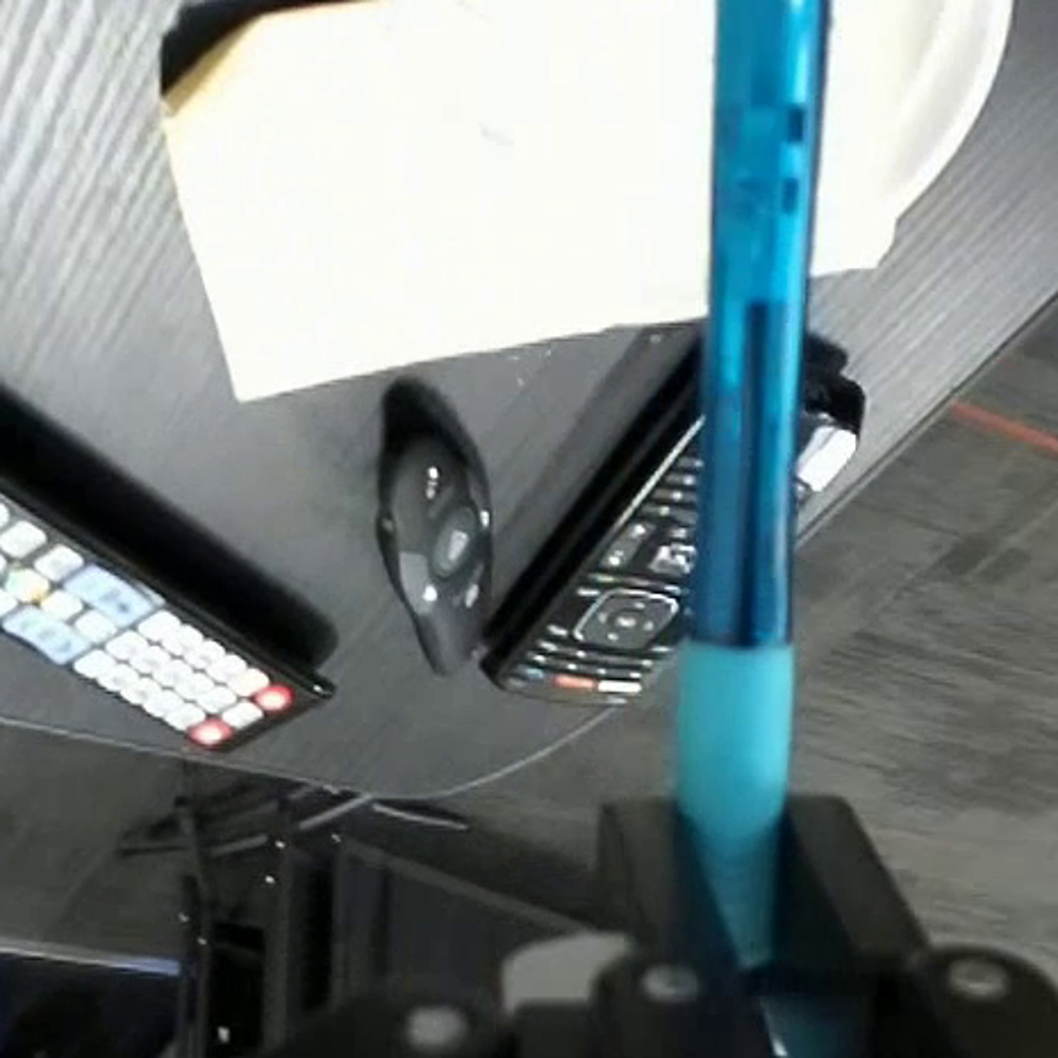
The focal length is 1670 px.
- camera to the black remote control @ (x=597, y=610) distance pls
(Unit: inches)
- 19.7 inches.
